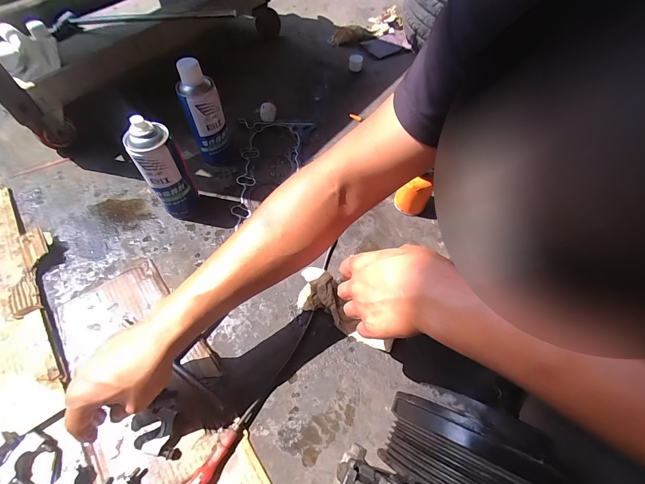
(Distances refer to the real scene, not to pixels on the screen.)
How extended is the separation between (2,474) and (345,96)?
0.880 m

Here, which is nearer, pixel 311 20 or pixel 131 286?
pixel 131 286

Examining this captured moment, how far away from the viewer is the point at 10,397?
1.275 feet

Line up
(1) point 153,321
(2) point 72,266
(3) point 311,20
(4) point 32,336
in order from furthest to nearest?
(3) point 311,20 > (2) point 72,266 > (4) point 32,336 > (1) point 153,321

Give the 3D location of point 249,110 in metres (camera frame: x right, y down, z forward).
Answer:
(-0.187, -0.338, 0.794)

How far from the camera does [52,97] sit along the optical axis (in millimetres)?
581

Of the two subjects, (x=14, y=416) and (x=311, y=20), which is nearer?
(x=14, y=416)

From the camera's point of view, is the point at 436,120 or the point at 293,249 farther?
the point at 293,249

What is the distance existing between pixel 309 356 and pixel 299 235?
21.2 cm

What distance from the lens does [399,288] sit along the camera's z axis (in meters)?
0.259

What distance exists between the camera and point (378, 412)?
0.410m

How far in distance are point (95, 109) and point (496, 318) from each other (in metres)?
0.787

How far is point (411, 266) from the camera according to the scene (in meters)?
0.261

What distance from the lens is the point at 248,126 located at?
27.77 inches

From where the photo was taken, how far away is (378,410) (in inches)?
16.21

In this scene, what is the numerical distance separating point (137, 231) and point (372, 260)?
1.500ft

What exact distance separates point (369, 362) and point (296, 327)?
11.7 centimetres

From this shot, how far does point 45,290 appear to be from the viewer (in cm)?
48.3

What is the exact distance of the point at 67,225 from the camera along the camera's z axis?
0.551 m

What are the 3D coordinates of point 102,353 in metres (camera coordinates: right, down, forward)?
(-0.219, 0.111, 0.307)

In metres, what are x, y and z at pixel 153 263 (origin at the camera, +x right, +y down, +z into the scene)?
(-0.281, 0.036, 0.512)

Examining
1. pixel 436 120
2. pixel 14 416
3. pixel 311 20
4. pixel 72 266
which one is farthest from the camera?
pixel 311 20

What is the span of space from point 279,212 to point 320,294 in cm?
18.5
